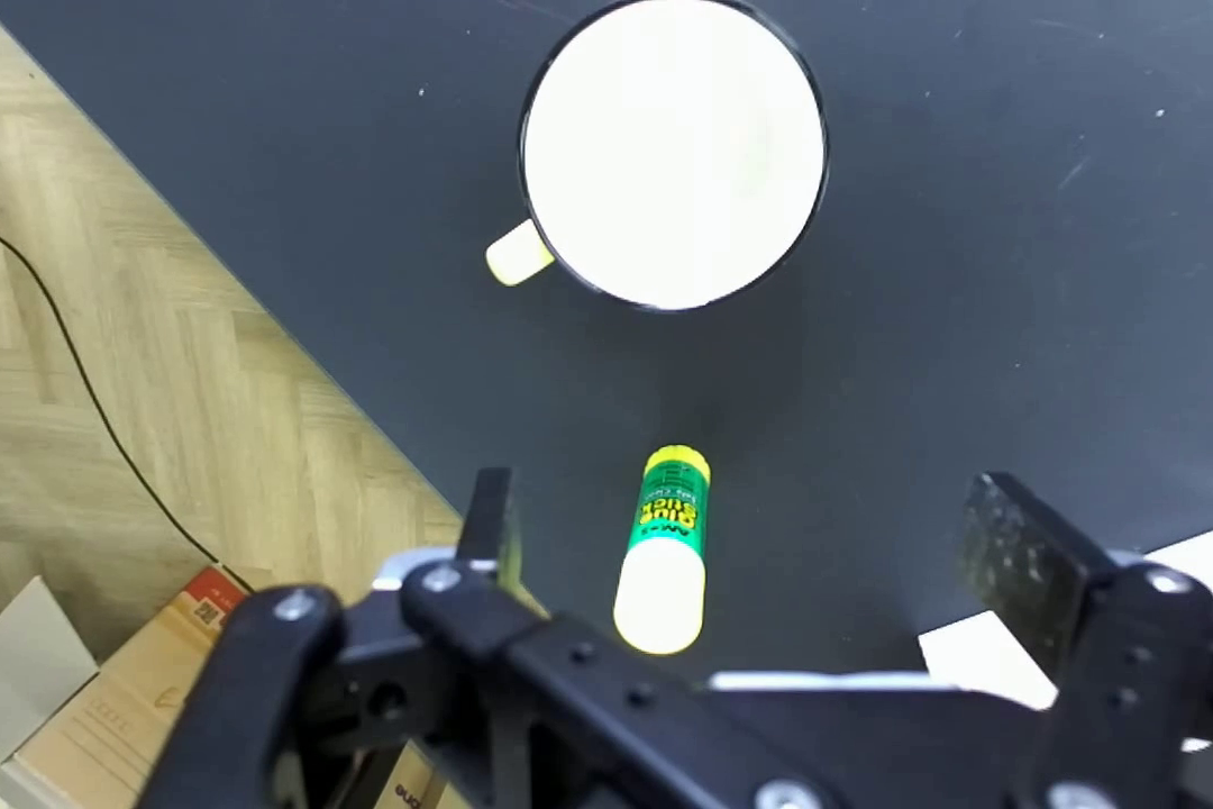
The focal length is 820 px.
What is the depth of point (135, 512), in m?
1.372
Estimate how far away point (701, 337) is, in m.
0.358
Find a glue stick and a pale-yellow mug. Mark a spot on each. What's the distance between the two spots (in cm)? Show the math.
Glue stick: at (667, 539), depth ≈ 30.4 cm
Pale-yellow mug: at (673, 157), depth ≈ 24.9 cm
Difference in the image plane ≈ 12.4 cm
Depth difference = 30.4 - 24.9 = 5.5 cm
Distance = √(difference in the image plane² + depth difference²) = √(12.4² + 5.5²) = 13.6 cm
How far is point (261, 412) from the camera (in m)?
1.258
